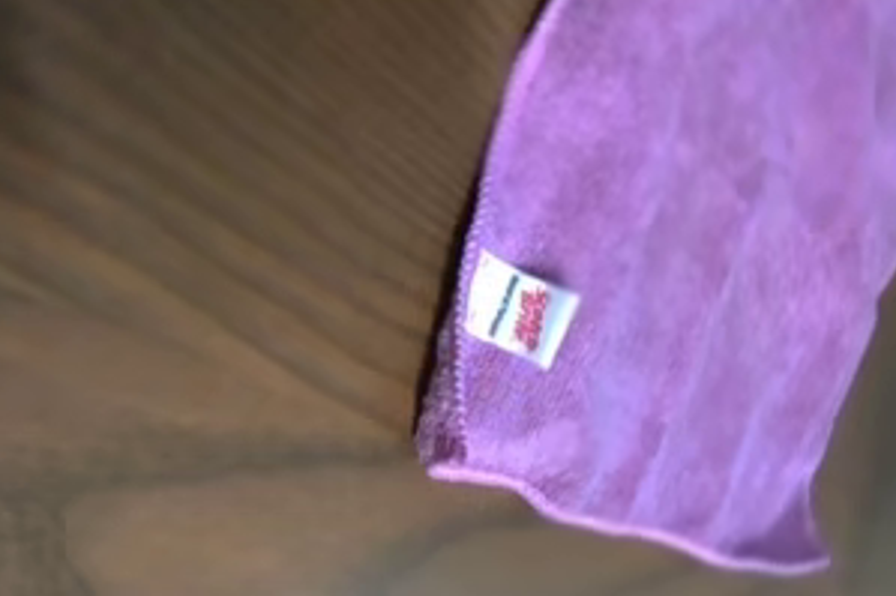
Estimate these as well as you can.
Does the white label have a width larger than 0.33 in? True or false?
true
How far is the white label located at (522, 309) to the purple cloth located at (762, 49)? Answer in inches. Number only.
5.3
